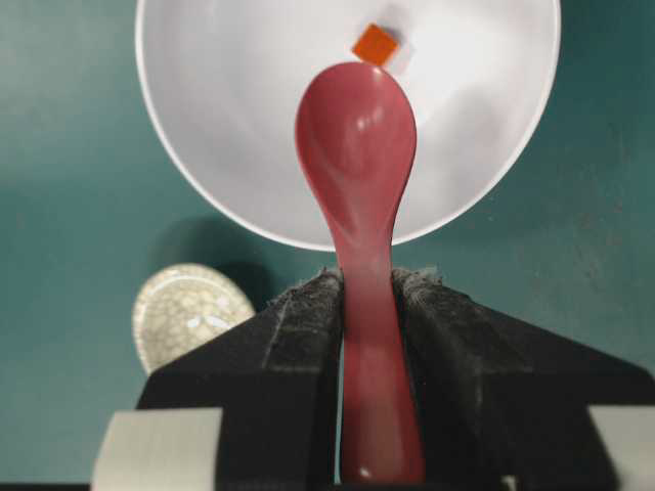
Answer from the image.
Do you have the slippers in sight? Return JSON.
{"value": false}
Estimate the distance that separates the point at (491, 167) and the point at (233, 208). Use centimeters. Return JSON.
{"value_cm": 10.0}
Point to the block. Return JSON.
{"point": [376, 43]}
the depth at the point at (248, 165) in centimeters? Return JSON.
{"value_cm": 28.0}
